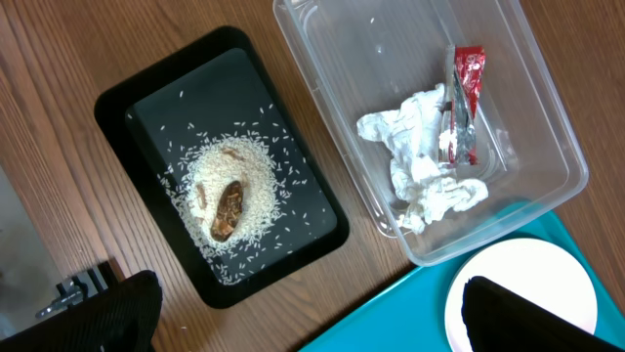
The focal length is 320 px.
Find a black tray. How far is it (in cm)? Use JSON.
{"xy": [213, 71], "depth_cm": 36.8}
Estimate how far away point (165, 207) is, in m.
0.373
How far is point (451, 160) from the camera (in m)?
0.335
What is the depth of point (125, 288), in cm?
7.9
